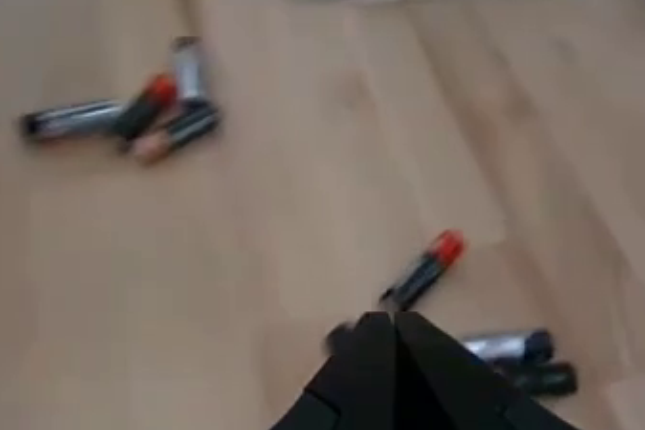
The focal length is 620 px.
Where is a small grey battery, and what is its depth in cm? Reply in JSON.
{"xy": [77, 121], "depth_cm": 31.6}
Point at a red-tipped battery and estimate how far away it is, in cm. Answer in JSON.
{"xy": [433, 262], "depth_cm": 28.2}
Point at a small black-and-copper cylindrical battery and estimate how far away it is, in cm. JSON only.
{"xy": [544, 381], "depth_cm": 25.4}
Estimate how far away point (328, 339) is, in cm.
26.3
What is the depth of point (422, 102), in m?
0.352
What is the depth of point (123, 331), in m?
0.266
